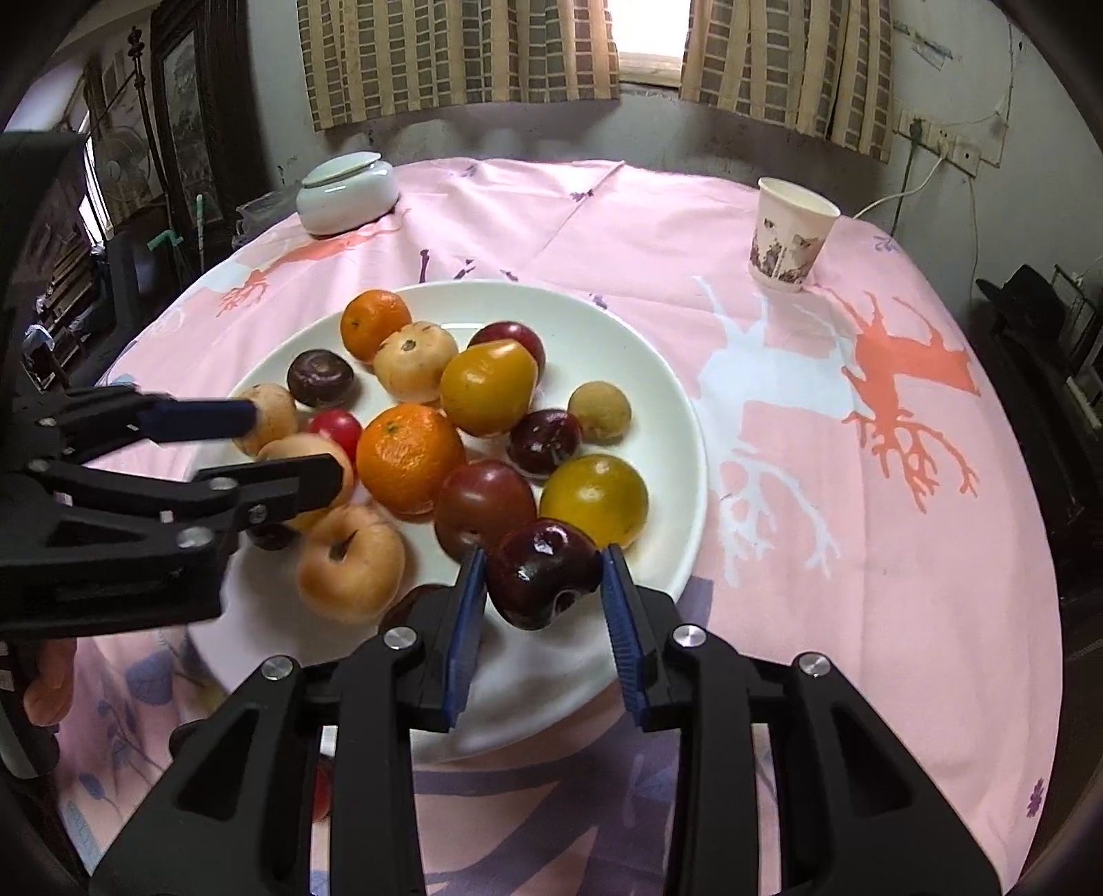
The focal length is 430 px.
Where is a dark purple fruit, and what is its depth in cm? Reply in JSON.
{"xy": [545, 564], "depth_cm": 11.2}
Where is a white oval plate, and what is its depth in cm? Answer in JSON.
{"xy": [534, 679], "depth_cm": 12.9}
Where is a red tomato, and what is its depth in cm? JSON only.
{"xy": [335, 424], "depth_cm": 18.2}
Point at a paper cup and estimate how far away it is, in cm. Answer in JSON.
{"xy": [794, 225], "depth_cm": 25.0}
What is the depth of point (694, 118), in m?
0.713
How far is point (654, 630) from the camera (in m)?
0.082
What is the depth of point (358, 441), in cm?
17.0
